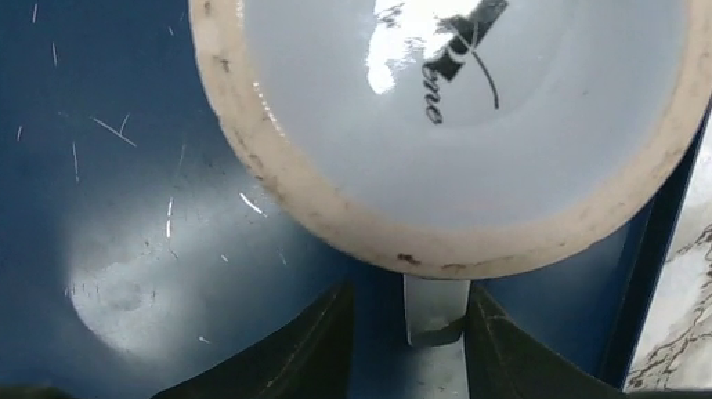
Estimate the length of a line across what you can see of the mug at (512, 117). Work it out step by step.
True size ≈ 6.9 cm
Edge pixels: (217, 117), (701, 117)
Apparent size = 701 - 217 = 484 px
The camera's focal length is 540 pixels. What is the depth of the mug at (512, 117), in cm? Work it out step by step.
Depth = focal length × true size / apparent size = 540 × 6.9 / 484 = 7.7 cm
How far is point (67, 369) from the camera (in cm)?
16.6
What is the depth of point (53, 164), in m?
0.154
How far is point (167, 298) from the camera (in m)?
0.164
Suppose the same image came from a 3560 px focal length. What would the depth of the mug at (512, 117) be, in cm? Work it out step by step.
Depth = focal length × true size / apparent size = 3560 × 6.9 / 484 = 50.8 cm
